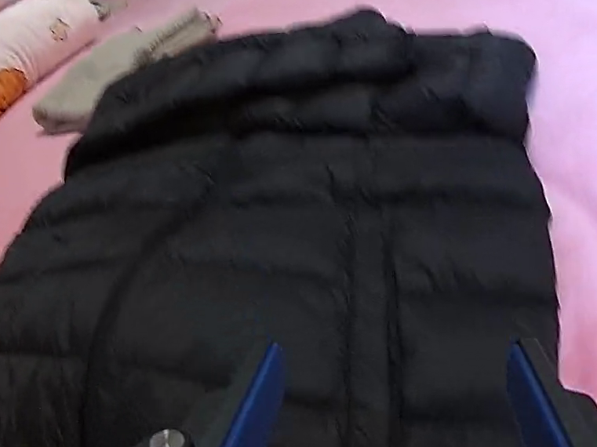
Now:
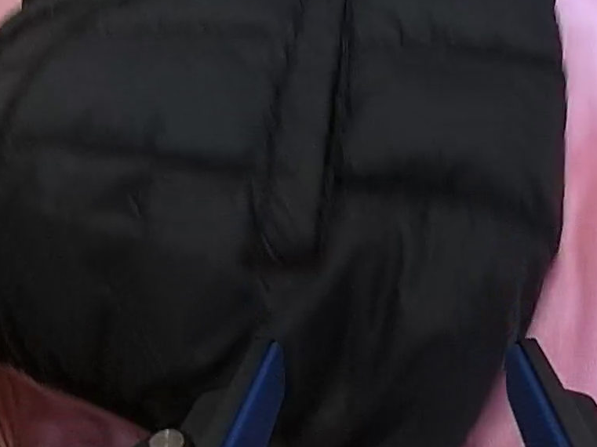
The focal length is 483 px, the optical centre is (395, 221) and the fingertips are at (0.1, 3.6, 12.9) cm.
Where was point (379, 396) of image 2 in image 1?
out of view
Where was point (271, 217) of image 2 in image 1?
[355, 440]
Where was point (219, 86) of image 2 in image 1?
[297, 332]
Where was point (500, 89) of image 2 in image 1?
[510, 330]
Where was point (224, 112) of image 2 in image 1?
[305, 354]
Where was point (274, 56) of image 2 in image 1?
[338, 306]
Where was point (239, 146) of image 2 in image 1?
[324, 386]
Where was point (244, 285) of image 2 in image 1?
out of view
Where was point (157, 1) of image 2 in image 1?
[221, 230]
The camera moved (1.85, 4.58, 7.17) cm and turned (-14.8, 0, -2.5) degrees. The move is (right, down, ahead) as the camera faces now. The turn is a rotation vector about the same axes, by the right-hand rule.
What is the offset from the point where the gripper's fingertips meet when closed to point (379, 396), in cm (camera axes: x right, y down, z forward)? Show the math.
Same point in image 1: out of view, so can't triangulate
Depth ≈ 12.9 cm
Right of the camera ≈ -0.4 cm
Down from the camera ≈ 4.9 cm
Offset = (right, down, depth) - fingertips = (-0.4, 4.9, 12.9) - (0.1, 3.6, 12.9) = (-0.5, 1.3, 0.0) cm
Would closing now pinch that exact spot? maybe
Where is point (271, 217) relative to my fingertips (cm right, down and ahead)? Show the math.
Same point in image 1: (355, 440)
Lens distortion: too large to triangulate
Depth ≈ 14.9 cm
Right of the camera = (x - centre x) × depth / focal length = (271 - 395) × 14.9 / 483 = -3.8 cm
Down from the camera = (y - centre y) × depth / focal length = (217 - 221) × 14.9 / 483 = -0.1 cm
Offset = (right, down, depth) - fingertips = (-3.8, -0.1, 14.9) - (0.1, 3.6, 12.9) = (-3.9, -3.7, 2.0) cm
Would closing now pinch that exact spot? no
